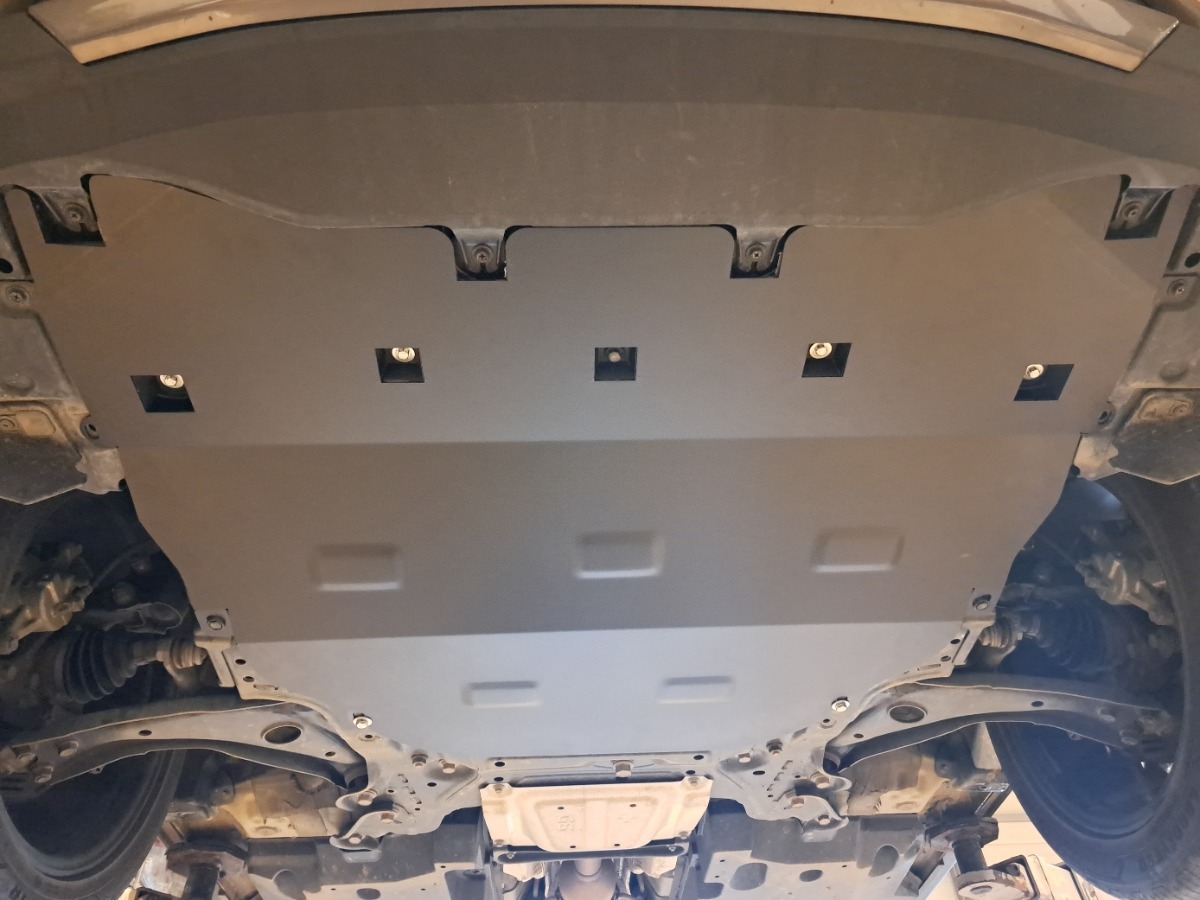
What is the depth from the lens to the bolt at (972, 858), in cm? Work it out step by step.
Opposite edges: (965, 839), (973, 872)
Actual span across the view ≈ 6.4 cm
Span in pixels = √((973 - 965)² + (872 - 839)²) = 34 px
Focal length ≈ 830 px
Depth = focal length × actual span / span in pixels = 830 × 6.4 / 34 = 156.2 cm
